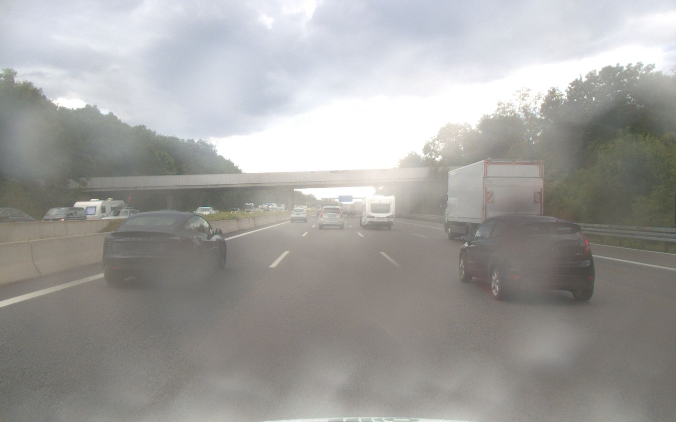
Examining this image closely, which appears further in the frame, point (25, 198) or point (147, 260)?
point (25, 198)

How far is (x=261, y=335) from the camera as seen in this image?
6.87 meters

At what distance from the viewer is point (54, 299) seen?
29.4 ft

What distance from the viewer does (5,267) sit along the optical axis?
1129 centimetres

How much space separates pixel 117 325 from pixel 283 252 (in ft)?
41.0

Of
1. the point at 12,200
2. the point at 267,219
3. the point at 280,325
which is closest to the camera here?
the point at 280,325

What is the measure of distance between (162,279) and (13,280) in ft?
13.0

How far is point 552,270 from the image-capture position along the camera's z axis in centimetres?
834

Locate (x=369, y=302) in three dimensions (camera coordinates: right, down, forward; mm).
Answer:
(418, 1475, 9270)

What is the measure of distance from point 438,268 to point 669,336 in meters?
7.87

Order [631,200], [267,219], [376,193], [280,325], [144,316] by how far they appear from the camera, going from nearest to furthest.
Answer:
1. [280,325]
2. [144,316]
3. [631,200]
4. [376,193]
5. [267,219]

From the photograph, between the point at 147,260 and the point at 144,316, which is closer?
the point at 144,316

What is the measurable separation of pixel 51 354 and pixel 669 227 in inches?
986

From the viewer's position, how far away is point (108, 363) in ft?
18.4

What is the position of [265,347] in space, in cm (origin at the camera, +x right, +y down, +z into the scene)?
(-86, 148, 629)

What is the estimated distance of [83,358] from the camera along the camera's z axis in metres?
5.74

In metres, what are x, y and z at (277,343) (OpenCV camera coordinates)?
(-0.73, 1.45, 6.36)

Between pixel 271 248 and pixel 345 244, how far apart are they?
4074 millimetres

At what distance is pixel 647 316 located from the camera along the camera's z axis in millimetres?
8197

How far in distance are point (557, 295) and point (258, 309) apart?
4410mm

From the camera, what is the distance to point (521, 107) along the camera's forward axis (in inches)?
891

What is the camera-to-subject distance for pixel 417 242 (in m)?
26.5

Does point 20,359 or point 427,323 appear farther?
point 427,323
